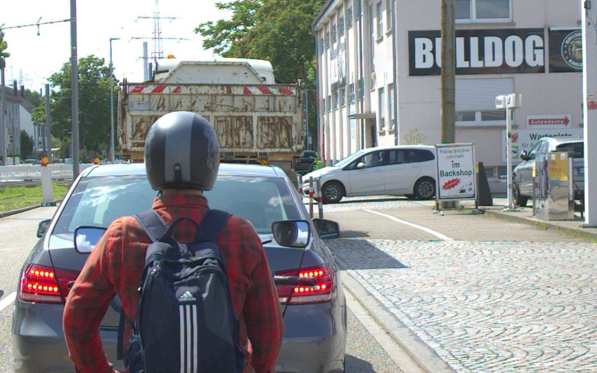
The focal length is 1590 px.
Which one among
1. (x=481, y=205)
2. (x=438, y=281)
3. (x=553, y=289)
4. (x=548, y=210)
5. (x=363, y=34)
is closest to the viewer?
(x=553, y=289)

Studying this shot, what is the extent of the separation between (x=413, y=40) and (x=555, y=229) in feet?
76.0

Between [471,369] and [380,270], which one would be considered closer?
[471,369]

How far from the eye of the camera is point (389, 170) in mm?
46434

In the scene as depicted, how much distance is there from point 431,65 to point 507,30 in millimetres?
2615

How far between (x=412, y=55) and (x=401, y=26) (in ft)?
10.9

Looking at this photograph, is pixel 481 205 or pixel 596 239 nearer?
pixel 596 239

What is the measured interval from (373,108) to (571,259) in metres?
43.3

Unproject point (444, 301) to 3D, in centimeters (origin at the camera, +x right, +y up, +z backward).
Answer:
(147, -115, -1602)

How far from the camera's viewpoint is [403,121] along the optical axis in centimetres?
5287

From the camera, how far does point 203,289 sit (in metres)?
4.63

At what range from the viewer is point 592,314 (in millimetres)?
14156

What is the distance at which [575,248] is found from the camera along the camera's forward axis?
74.0 ft

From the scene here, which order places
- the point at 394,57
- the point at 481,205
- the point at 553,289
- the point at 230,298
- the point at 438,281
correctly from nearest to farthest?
1. the point at 230,298
2. the point at 553,289
3. the point at 438,281
4. the point at 481,205
5. the point at 394,57

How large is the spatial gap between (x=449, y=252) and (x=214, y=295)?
718 inches

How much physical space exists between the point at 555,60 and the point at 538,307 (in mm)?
35721

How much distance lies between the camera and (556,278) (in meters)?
17.9

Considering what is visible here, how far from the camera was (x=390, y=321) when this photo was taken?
48.2 ft

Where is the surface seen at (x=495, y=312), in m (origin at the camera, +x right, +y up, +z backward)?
(1.83, -1.16, -14.83)

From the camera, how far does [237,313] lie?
4.77 meters

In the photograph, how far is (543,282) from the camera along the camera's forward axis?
685 inches

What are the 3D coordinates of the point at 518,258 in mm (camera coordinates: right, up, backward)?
(2922, -952, -21195)

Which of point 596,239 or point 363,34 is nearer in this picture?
point 596,239
